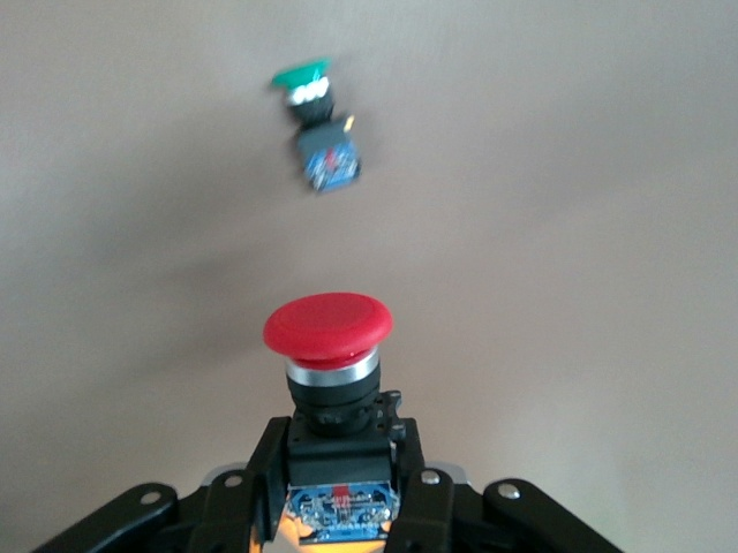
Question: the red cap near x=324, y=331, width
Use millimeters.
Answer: 38mm

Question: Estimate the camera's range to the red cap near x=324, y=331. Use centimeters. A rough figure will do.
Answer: 13cm

